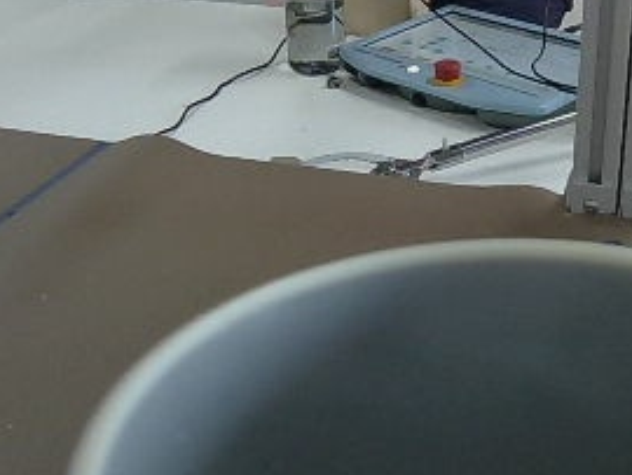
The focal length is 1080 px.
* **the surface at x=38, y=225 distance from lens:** 0.73 m
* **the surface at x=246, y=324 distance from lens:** 0.13 m
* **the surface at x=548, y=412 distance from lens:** 0.15 m
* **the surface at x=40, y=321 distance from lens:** 0.63 m
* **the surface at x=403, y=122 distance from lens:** 1.12 m
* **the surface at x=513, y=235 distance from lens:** 0.69 m
